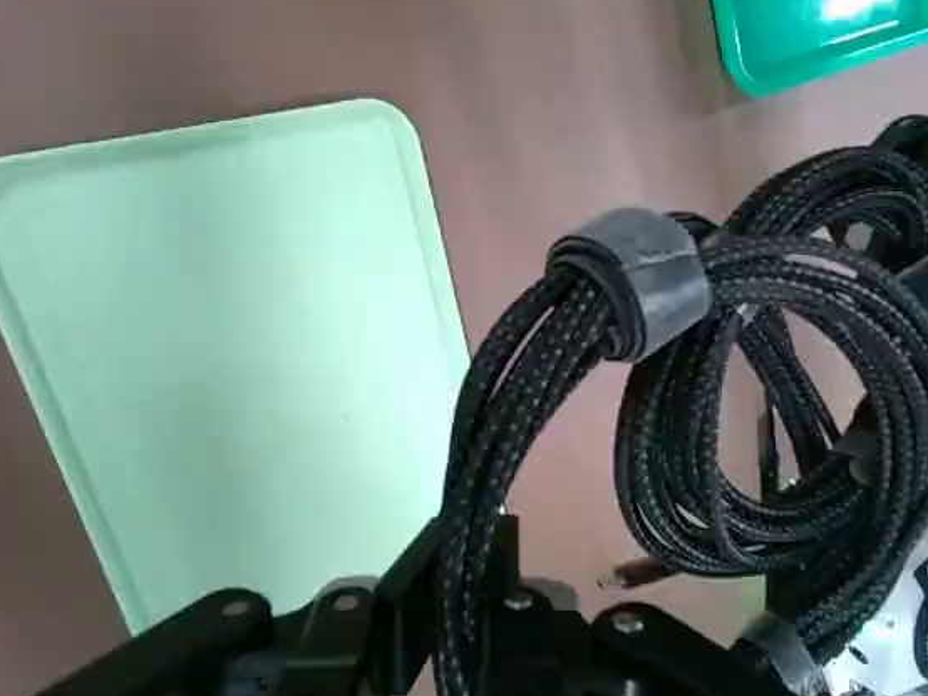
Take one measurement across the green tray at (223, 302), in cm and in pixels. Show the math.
Actual size: about 27.0 cm
Edge pixels: (36, 408), (457, 313)
Apparent size = sqrt((457 - 36)^2 + (408 - 313)^2) = 432 px
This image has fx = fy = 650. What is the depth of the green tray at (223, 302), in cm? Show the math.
Distance = focal length * actual size / apparent size = 650 * 27.0 / 432 = 40.6 cm
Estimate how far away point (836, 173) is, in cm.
16.7
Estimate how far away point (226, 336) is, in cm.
42.0
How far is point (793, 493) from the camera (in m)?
0.177
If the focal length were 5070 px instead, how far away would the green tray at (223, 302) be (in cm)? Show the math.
Distance = focal length * actual size / apparent size = 5070 * 27.0 / 432 = 316.9 cm
